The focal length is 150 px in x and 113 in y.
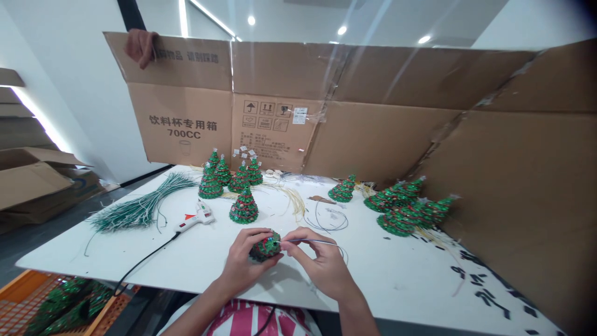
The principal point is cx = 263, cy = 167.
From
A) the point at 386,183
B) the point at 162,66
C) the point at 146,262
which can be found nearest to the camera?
the point at 146,262

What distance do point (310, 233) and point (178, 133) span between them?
2.579 ft

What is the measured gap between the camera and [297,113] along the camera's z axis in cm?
59.7

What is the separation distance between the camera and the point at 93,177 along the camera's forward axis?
141.0 cm

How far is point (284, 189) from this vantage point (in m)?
0.70

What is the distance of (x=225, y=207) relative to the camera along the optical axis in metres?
0.55

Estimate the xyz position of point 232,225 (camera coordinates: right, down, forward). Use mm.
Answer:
(-98, 248, 469)

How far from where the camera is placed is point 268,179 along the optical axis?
2.491 ft

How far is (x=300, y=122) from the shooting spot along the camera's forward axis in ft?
2.01

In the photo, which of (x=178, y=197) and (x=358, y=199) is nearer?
(x=178, y=197)

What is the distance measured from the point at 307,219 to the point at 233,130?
60.2 centimetres

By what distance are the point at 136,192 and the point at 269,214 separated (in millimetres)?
509

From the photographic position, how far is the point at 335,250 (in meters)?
0.22

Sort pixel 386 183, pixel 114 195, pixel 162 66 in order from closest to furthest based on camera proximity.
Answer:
pixel 162 66
pixel 386 183
pixel 114 195

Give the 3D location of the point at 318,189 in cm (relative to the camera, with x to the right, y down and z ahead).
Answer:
(27.9, 14.9, 73.5)

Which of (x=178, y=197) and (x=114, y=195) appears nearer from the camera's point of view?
(x=178, y=197)

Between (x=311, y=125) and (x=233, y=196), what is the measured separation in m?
0.52

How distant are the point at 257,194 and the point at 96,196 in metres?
1.89

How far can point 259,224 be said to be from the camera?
0.49 m

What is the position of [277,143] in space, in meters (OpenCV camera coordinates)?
(0.066, -0.145, 0.686)

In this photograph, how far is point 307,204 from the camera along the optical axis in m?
0.62

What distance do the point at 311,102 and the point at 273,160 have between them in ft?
1.19

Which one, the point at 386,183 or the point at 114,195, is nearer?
the point at 386,183
